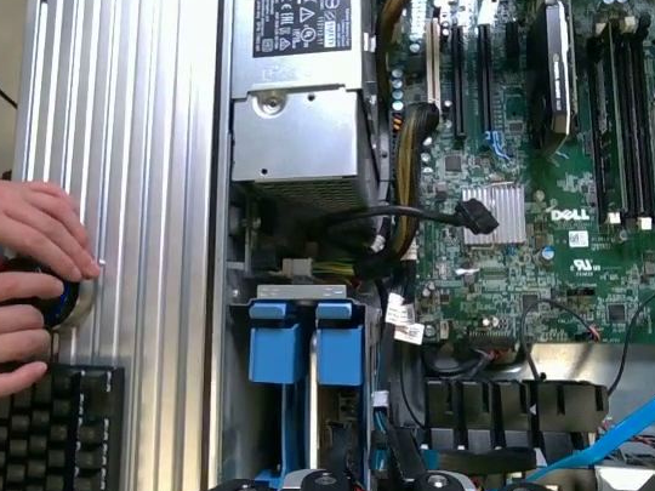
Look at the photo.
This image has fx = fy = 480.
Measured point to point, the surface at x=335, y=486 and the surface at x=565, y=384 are 21 centimeters apart.
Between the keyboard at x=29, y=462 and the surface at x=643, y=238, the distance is 50 centimeters.
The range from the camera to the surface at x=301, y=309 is 24 centimeters.
